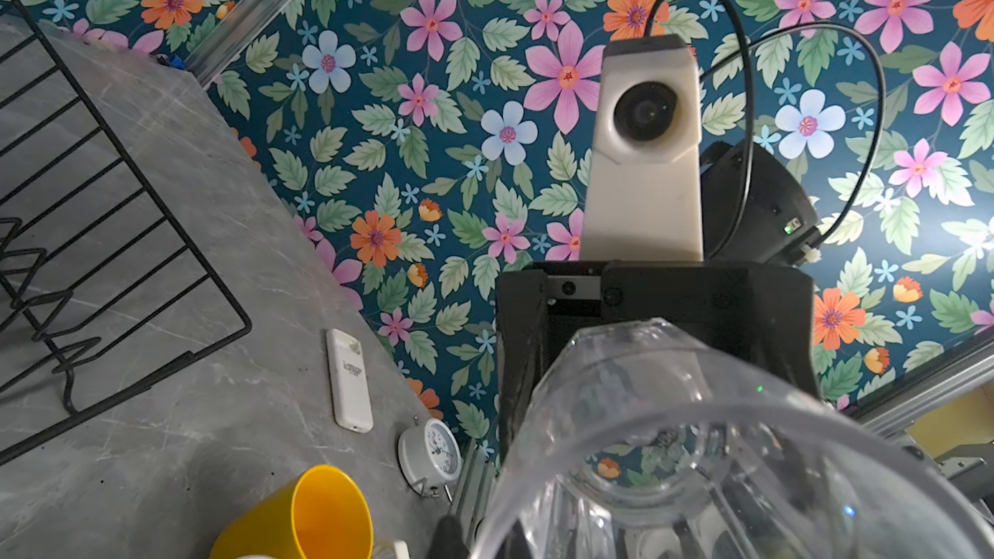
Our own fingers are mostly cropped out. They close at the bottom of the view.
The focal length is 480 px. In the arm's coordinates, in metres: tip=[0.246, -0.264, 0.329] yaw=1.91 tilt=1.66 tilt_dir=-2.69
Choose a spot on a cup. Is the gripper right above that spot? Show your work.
Cup: pixel (318, 531)
Where the gripper would land: below the image
Error right in the image ≈ 0.095 m
Error up in the image ≈ 0.234 m
Image right, in the arm's axes = (cos(yaw), sin(yaw)) = (cos(1.91), sin(1.91)) = (-0.333, 0.943)
Image up, in the arm's axes = (-sin(yaw), cos(yaw)) = (-0.943, -0.333)
Move = error right · image right + error up · image up = 0.095 · (-0.333, 0.943) + 0.234 · (-0.943, -0.333) = (-0.252, 0.012) m
New position = tip + move = (0.246, -0.264) + (-0.252, 0.012) = (-0.006, -0.252) m
Length of the move = √((-0.252)² + 0.012²) = 0.252 m
Lined up (within 0.02 m)? 0.252 ≥ 0.02, so no
